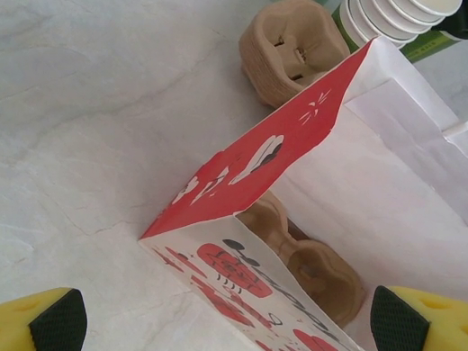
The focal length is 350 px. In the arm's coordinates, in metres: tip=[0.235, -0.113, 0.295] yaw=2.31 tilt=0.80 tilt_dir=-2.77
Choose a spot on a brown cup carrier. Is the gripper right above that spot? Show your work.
Brown cup carrier: at (291, 44)
Spot straight below the gripper: (127, 281)
Gap right in the image ~ 0.163 m
Gap up in the image ~ 0.267 m
Image right, in the arm's axes = (cos(yaw), sin(yaw)) = (cos(2.31), sin(2.31)) = (-0.674, 0.739)
Image up, in the arm's axes = (-sin(yaw), cos(yaw)) = (-0.739, -0.674)
Move = gap right * image right + gap up * image up = 0.163 * (-0.674, 0.739) + 0.267 * (-0.739, -0.674) = (-0.307, -0.060) m
Target = tip + move = (0.235, -0.113) + (-0.307, -0.060) = (-0.072, -0.173) m
Length of the move = sqrt((-0.307)**2 + (-0.060)**2) = 0.313 m
Lined up (within 0.02 m)? 0.313 >= 0.02, so no
